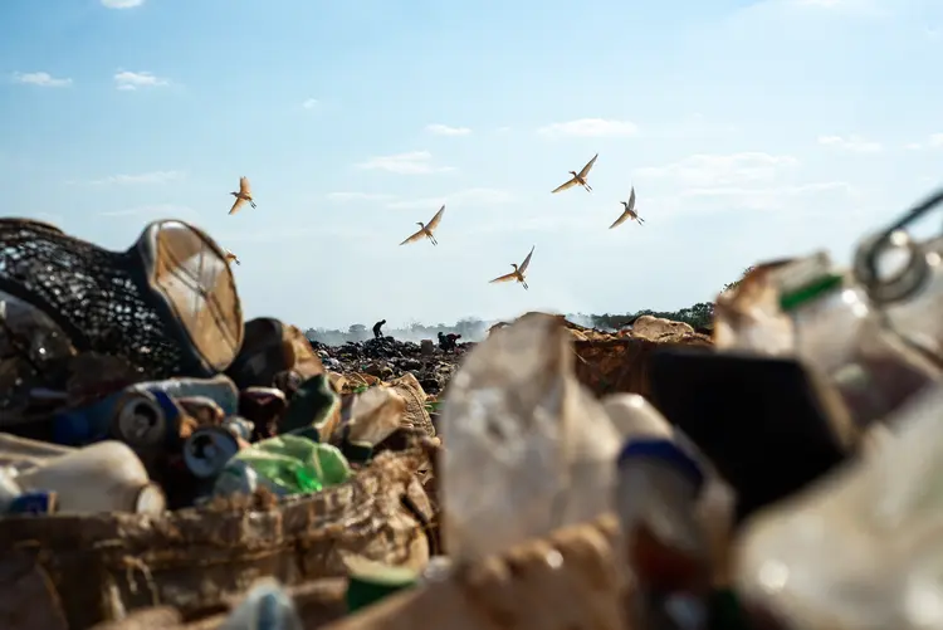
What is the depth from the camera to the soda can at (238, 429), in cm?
288.7
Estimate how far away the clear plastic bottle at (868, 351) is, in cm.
121.8
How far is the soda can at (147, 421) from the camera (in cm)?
281.2
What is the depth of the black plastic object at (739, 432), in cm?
98.9
